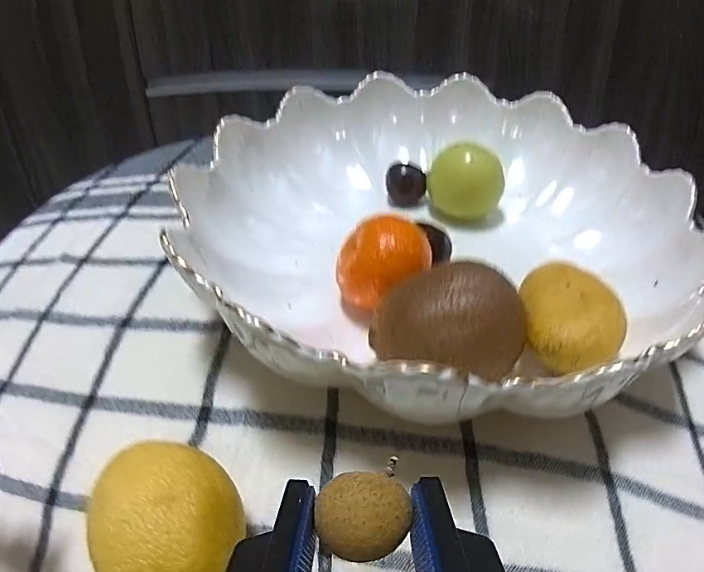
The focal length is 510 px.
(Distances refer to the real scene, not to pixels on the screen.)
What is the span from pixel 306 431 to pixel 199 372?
0.210 feet

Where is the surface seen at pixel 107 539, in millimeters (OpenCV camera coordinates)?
(-74, 73, 126)

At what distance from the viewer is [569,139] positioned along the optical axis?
321 mm

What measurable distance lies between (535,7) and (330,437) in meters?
0.693

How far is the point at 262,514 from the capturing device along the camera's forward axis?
0.181 m

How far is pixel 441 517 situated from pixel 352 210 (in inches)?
10.00

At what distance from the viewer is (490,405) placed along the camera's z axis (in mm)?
166

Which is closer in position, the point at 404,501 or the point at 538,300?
the point at 404,501

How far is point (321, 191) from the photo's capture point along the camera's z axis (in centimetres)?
33.1

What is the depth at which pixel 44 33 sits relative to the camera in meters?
0.753

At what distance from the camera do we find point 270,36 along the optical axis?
0.740m

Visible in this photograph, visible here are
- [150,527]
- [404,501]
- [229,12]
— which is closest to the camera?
[404,501]

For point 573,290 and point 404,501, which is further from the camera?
point 573,290

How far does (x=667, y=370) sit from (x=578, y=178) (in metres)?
0.142

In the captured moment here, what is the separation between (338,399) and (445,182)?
0.150 meters

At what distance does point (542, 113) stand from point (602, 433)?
23.0 cm

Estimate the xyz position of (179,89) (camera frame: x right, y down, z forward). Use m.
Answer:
(-0.299, -0.352, 0.817)

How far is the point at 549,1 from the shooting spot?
0.621m

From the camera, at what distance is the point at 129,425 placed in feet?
0.696

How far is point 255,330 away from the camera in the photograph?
0.162 m

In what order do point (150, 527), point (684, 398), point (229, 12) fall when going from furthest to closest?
point (229, 12), point (684, 398), point (150, 527)

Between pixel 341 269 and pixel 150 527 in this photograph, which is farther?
pixel 341 269

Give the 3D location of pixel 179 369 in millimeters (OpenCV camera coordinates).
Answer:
(-85, 39, 239)
